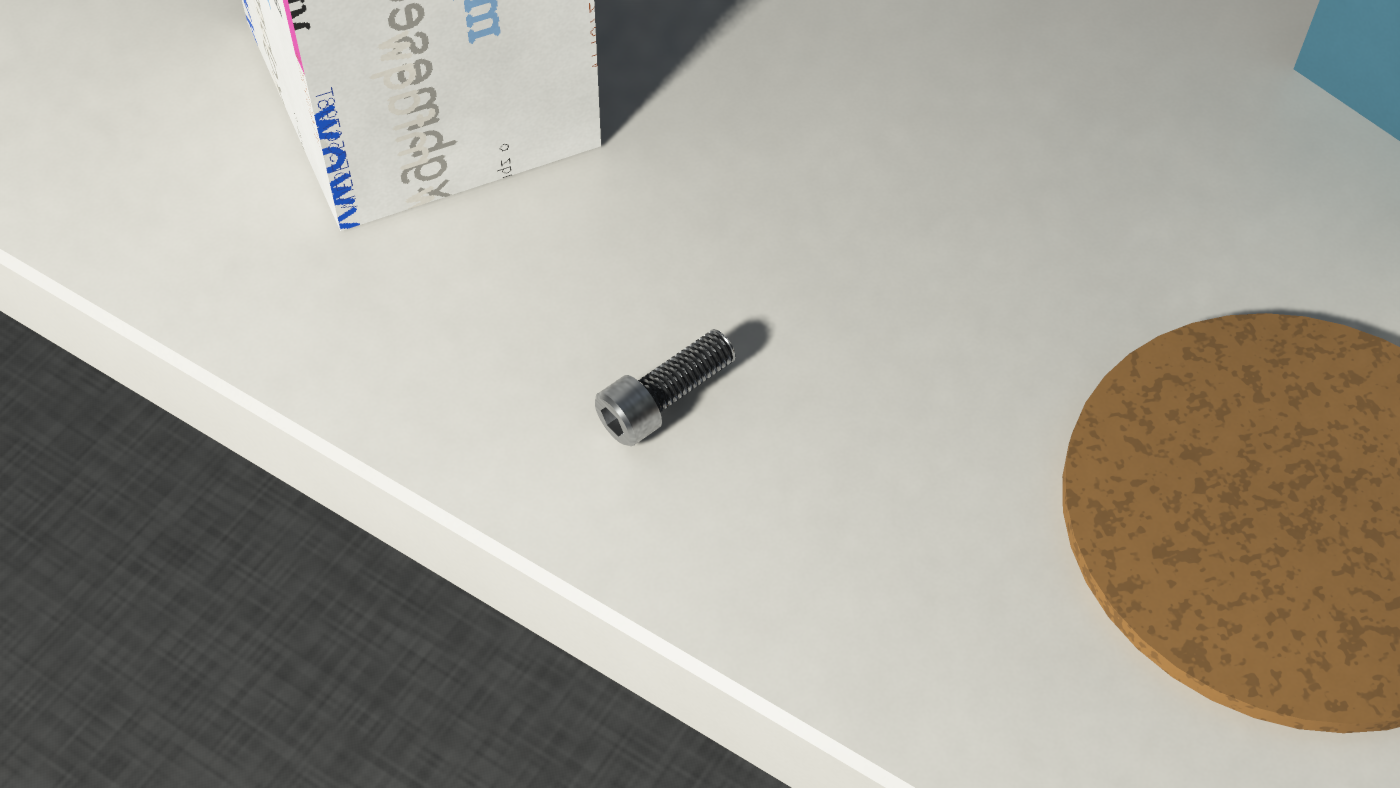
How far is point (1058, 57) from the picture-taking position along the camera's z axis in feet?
1.42

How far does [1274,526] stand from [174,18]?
26.9 centimetres

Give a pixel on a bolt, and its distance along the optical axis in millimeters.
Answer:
(660, 388), 366 millimeters

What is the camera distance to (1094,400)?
372 mm

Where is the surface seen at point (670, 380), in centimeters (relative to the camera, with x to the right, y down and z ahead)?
(-0.6, -0.3, 36.7)

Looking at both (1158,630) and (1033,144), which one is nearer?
(1158,630)

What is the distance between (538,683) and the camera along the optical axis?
4.297 feet

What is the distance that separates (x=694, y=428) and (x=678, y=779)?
934mm

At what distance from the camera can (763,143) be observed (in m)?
0.41

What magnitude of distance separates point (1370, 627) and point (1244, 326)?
0.07 metres

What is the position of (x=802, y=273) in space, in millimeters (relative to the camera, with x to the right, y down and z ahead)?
(22, -25, 394)

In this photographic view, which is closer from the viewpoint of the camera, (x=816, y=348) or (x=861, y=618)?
(x=861, y=618)

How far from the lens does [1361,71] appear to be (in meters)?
0.41

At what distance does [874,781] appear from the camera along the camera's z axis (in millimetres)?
332

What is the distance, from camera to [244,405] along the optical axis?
0.38m

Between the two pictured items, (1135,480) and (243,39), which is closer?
(1135,480)

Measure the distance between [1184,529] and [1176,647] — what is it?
1.00 inches

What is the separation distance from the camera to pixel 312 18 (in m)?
0.35
